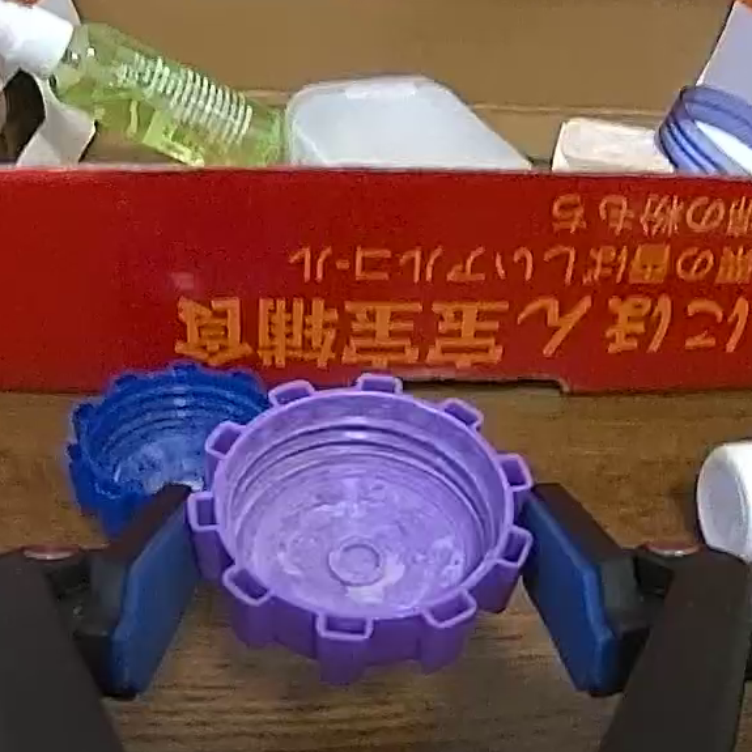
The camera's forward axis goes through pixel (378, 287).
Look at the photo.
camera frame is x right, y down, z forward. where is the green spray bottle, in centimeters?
(-7.6, -6.1, 33.3)
